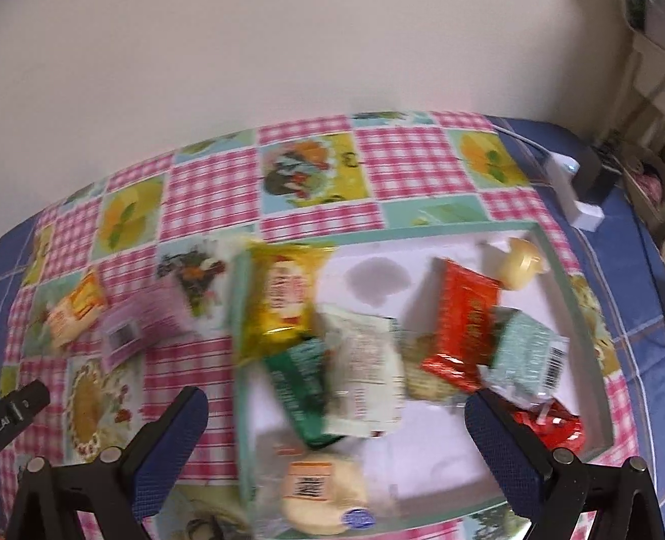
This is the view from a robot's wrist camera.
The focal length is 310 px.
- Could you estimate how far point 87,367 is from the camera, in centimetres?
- The distance between the lens and point 87,367 is 23.9 cm.
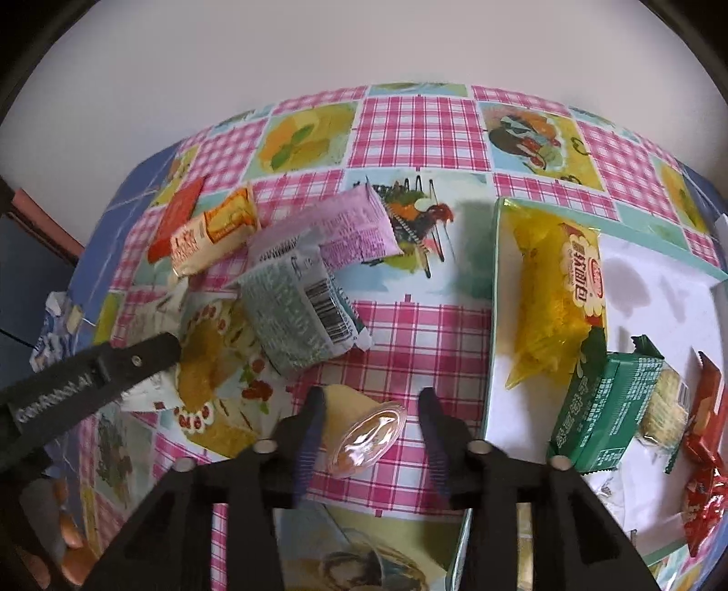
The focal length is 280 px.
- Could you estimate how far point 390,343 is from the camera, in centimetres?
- The distance between the lens and point 390,343 is 15.9 cm.
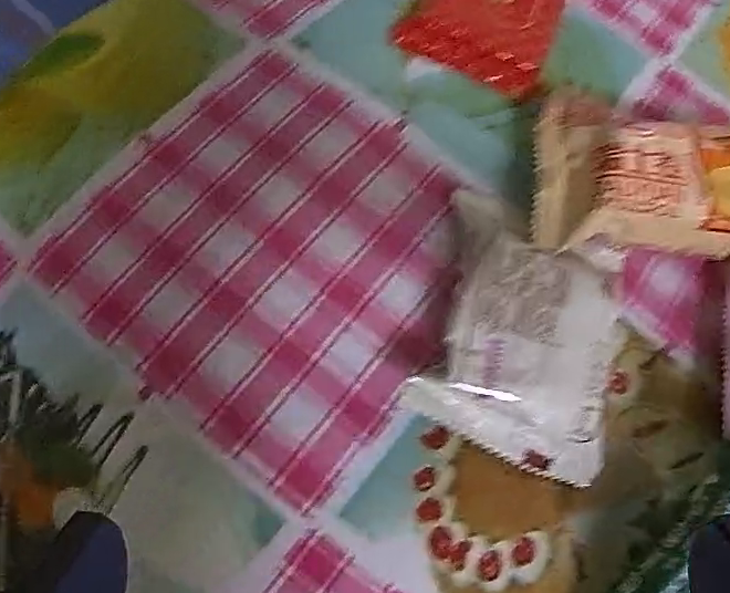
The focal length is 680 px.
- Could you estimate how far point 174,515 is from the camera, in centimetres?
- The distance between the lens and point 174,515 is 18.1 cm.
